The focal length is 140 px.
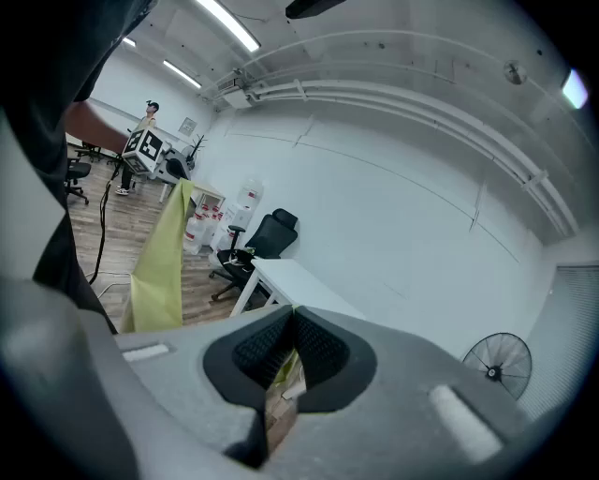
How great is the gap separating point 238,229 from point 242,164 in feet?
7.460

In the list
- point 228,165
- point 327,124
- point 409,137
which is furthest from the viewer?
point 228,165

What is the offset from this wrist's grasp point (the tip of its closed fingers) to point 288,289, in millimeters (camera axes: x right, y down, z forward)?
(-56, 318, 837)

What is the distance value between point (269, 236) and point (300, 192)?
80.3 centimetres

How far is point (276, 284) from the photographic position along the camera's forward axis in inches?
36.13

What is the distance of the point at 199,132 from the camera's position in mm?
3534

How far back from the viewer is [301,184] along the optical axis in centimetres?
206.5

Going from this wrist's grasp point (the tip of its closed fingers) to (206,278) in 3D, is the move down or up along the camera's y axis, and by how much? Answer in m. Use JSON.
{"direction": "down", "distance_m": 0.471}

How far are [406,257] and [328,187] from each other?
4.177ft

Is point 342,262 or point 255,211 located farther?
point 255,211

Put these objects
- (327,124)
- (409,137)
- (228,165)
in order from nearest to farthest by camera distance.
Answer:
1. (409,137)
2. (327,124)
3. (228,165)

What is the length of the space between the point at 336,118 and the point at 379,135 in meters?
0.940

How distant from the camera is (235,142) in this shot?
362.3 centimetres

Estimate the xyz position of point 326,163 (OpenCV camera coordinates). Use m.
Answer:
(0.425, -1.085, 1.959)

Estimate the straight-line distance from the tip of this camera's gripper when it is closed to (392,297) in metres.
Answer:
1.568

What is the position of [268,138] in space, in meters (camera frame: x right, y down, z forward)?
(-0.688, -2.264, 2.854)

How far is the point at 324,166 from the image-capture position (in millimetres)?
1962

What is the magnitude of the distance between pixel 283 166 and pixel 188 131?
3.988 m

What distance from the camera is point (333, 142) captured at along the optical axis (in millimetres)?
1999

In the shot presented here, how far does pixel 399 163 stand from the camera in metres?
1.470

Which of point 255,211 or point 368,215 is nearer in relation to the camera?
point 368,215

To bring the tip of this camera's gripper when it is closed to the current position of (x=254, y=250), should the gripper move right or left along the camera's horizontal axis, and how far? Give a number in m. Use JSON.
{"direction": "left", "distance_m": 0.554}

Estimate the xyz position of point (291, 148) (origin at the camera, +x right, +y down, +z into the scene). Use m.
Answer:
(-0.117, -1.631, 2.387)

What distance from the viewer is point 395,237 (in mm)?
1335

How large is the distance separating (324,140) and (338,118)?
601 mm

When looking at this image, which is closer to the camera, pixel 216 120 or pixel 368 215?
pixel 368 215

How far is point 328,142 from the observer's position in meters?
2.049
